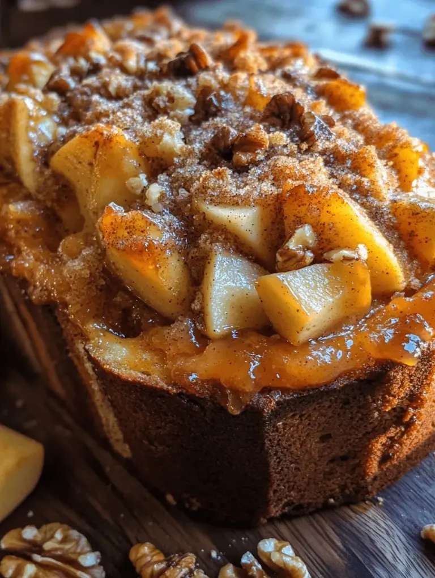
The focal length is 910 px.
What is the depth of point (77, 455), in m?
0.310
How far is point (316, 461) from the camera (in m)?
0.270
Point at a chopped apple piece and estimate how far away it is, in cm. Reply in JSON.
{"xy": [344, 231], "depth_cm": 23.8}
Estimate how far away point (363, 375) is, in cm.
24.3
